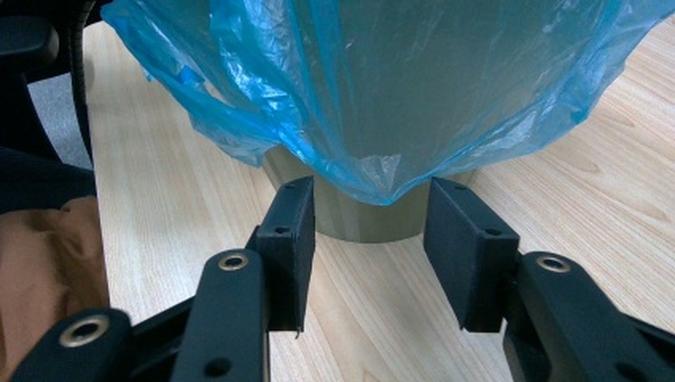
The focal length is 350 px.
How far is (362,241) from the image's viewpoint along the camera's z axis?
0.24 metres

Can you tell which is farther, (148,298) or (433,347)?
(148,298)

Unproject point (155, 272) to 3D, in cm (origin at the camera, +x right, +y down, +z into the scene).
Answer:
(-12.6, 5.7, 24.0)

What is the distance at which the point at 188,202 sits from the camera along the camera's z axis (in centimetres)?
27.5

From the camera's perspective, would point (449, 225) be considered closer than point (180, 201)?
Yes

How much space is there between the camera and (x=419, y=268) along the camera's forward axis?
22.6 cm

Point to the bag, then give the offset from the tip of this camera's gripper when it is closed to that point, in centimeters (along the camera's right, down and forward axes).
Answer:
(374, 180), offset (0.7, -1.3, 3.2)

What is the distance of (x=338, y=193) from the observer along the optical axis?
0.19 meters

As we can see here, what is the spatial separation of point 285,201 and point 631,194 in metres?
0.27

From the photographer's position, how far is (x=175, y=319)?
0.07 meters

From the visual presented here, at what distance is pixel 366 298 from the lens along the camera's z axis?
8.54 inches

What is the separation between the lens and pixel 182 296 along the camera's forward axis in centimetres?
22.8

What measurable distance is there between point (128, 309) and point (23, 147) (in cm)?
33.8

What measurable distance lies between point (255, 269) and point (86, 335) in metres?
0.03

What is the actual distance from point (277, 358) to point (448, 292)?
144mm

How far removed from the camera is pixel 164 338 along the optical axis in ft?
0.21

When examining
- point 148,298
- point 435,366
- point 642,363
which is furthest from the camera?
point 148,298

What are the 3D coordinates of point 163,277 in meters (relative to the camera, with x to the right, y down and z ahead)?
(-0.120, 0.059, 0.238)

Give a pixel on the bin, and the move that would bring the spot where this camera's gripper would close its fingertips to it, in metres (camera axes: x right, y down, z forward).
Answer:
(366, 218), offset (0.010, 0.008, 0.100)
